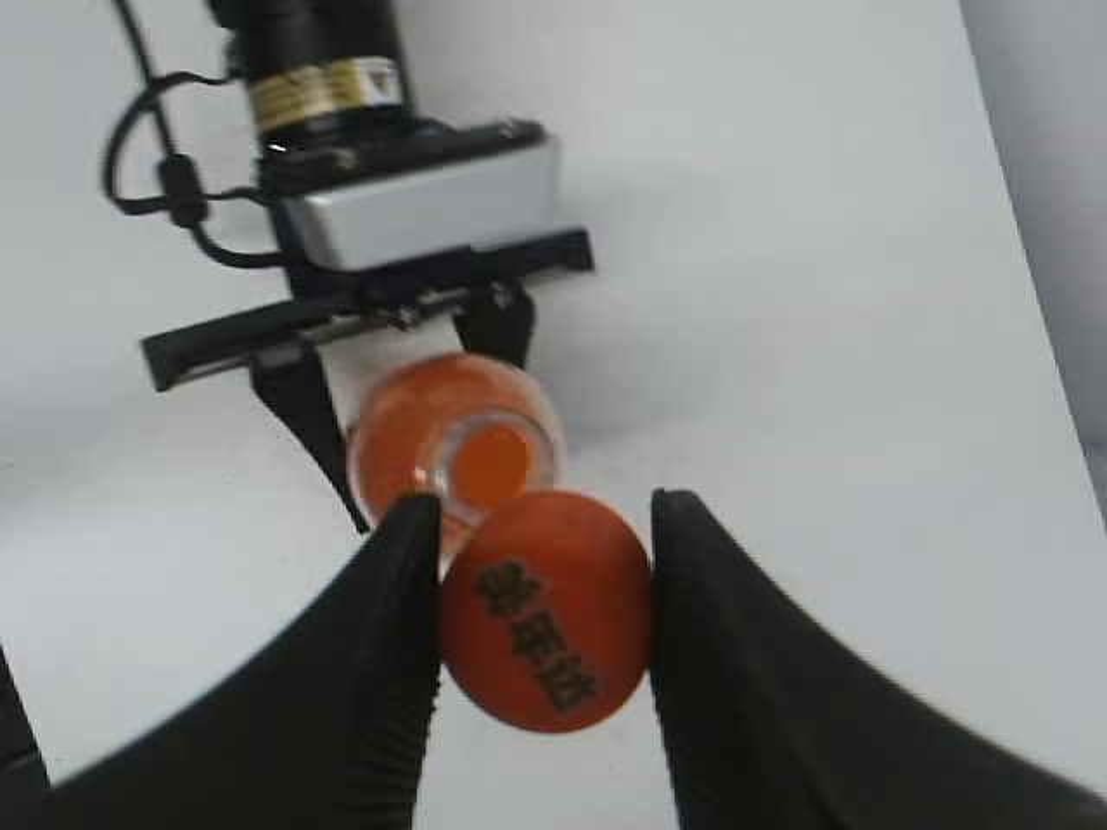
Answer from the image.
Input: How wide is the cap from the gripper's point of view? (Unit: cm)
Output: It measures about 2.7 cm.
